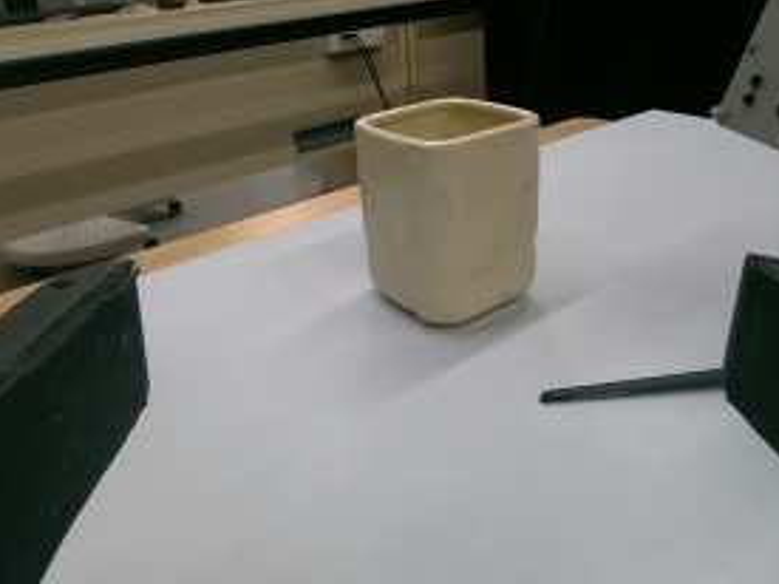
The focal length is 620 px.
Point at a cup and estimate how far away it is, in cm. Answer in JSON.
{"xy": [451, 208], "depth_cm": 30.6}
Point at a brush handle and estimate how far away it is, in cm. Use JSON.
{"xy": [633, 386], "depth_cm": 28.1}
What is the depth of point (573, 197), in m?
0.500
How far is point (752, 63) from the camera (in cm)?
25.1
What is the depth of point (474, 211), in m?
0.313
